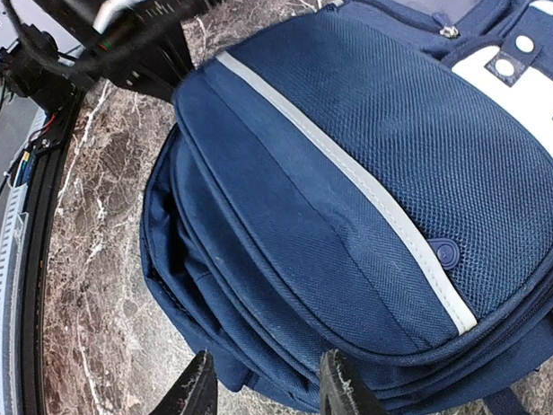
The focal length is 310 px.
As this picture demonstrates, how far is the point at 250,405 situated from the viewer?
199mm

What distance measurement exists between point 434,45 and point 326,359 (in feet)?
0.722

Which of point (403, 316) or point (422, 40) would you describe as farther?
point (422, 40)

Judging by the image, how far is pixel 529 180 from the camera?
4.61 inches

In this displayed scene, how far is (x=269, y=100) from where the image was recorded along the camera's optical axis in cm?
17.3

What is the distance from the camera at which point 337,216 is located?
0.425ft

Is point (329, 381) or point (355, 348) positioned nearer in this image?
point (329, 381)

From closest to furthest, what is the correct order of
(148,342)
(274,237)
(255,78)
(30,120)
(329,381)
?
1. (329,381)
2. (274,237)
3. (255,78)
4. (148,342)
5. (30,120)

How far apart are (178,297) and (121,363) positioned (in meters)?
0.132

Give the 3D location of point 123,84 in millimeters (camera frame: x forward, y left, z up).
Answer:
(216, 124, 100)

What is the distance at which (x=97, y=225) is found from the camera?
0.293 metres

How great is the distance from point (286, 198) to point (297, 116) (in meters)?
0.051

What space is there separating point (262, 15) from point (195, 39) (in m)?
0.107

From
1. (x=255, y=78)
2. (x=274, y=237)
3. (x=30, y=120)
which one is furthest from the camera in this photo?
(x=30, y=120)

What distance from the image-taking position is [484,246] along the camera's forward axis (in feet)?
0.364

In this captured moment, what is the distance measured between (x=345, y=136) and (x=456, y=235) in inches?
2.87

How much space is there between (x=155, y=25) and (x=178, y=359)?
24.2 centimetres

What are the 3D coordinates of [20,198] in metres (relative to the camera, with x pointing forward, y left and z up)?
(0.342, 0.375, 0.015)

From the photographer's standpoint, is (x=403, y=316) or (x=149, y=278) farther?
(x=149, y=278)

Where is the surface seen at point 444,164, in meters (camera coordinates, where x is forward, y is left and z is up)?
(0.132, -0.081, 0.021)

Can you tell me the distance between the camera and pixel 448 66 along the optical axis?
172 millimetres

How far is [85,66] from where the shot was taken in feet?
0.533

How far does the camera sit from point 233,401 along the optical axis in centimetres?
20.2
